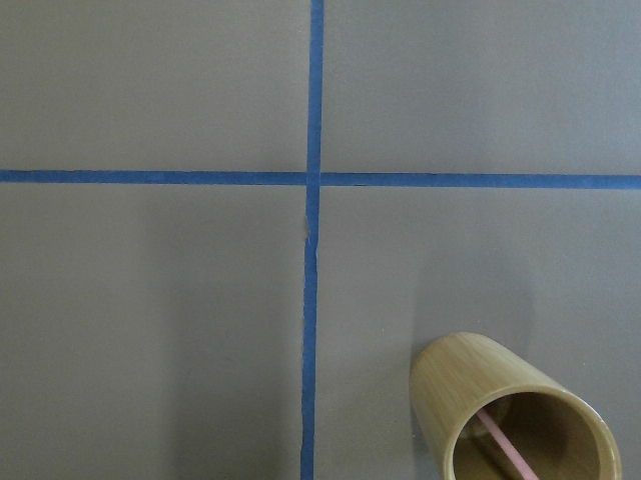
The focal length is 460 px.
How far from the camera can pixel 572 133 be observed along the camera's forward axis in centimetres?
34.4

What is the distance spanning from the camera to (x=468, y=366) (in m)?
0.268

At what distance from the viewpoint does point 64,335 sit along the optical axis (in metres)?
0.361

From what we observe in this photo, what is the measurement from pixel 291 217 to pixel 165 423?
0.614ft

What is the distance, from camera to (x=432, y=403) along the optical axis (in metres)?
0.271

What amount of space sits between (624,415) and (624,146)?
0.200m

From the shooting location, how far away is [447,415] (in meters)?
0.240

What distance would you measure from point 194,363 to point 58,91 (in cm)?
23.7

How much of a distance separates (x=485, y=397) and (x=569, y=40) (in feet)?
0.905

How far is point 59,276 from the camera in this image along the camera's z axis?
361mm

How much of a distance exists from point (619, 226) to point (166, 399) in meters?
0.366

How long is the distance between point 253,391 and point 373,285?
0.122 m

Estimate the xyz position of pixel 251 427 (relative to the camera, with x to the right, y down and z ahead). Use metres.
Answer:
(-0.054, 0.145, 0.355)

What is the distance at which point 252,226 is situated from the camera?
355 millimetres

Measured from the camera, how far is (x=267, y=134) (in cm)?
35.4

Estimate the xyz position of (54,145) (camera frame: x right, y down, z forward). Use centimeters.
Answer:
(-20.9, -7.3, 36.1)

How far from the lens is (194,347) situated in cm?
35.7

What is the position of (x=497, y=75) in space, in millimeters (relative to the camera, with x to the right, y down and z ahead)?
(131, -122, 346)
